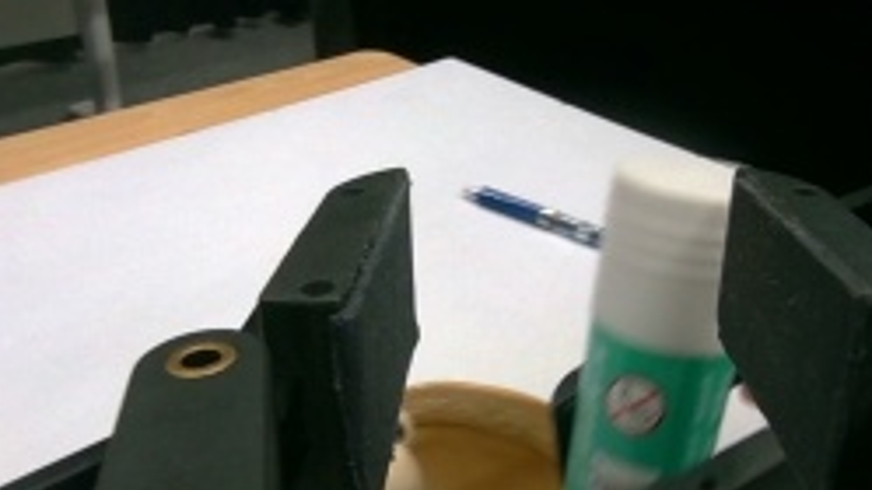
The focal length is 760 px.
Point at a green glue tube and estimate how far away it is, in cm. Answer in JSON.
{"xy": [656, 372], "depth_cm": 12.7}
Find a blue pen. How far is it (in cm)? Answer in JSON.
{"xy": [495, 201], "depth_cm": 47.4}
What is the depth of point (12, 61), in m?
2.04
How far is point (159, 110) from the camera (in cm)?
57.1
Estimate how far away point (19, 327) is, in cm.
33.7
